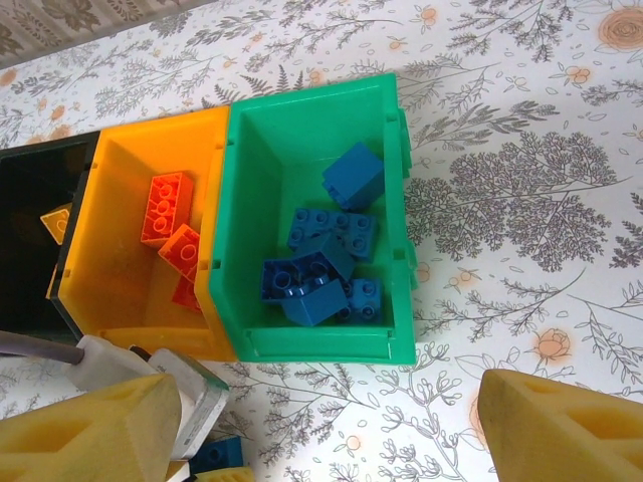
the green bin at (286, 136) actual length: 182 millimetres
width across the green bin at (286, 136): 119 millimetres
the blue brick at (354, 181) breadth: 43 millimetres
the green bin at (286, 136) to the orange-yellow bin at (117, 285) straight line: 180 millimetres
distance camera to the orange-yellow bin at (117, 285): 311 millimetres
